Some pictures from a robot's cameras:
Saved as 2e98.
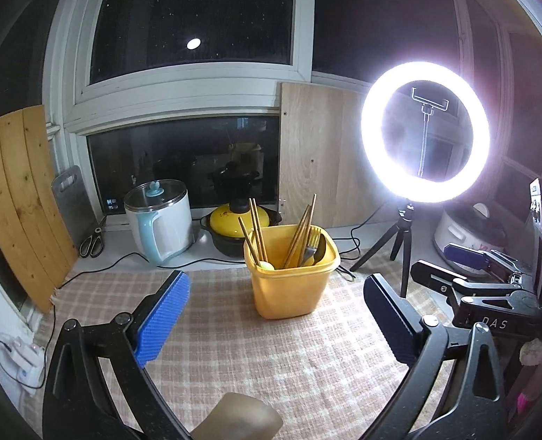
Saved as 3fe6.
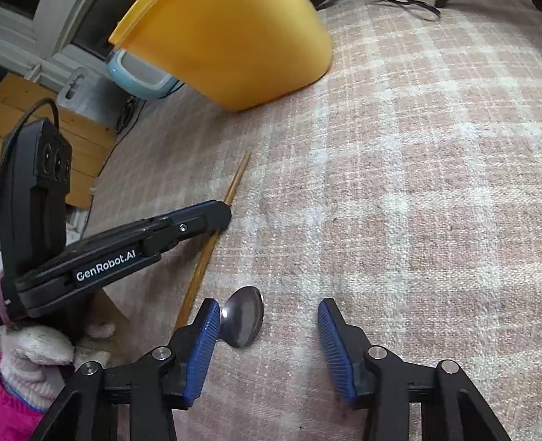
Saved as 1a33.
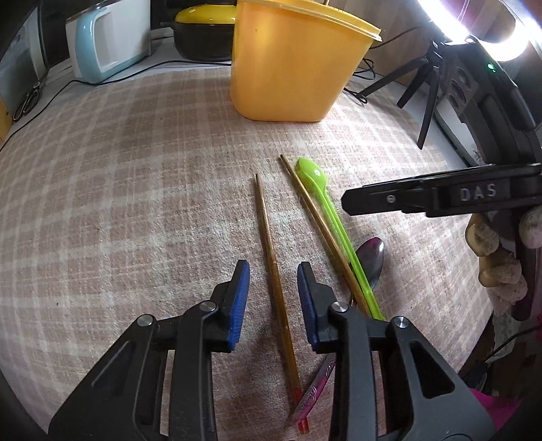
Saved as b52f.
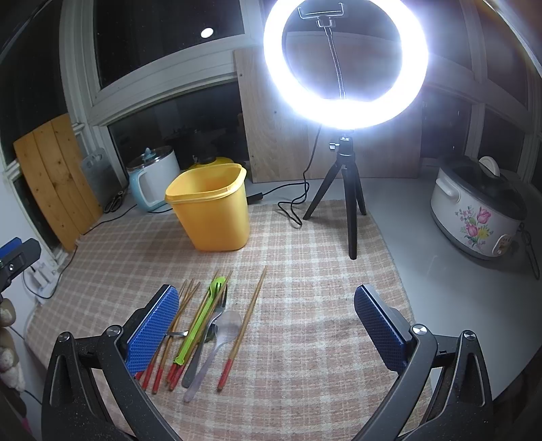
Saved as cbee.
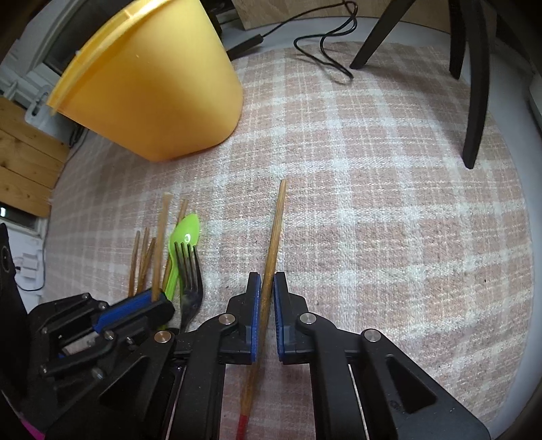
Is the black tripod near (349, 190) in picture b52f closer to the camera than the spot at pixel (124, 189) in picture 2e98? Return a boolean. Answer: true
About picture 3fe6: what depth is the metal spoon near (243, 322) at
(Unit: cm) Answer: 14.1 cm
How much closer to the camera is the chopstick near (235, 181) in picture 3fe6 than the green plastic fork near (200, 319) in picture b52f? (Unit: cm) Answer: 9.6 cm
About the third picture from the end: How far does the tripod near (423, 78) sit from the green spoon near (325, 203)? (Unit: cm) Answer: 33.9 cm
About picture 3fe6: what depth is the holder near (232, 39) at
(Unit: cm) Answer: 14.2 cm
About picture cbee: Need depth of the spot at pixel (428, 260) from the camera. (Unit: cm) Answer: 10.4 cm
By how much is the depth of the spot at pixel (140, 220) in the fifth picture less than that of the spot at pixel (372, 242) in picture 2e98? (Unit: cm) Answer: 39.9 cm
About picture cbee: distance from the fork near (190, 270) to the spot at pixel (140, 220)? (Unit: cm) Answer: 9.0 cm
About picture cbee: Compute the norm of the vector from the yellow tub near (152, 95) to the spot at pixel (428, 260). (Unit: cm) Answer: 20.8 cm
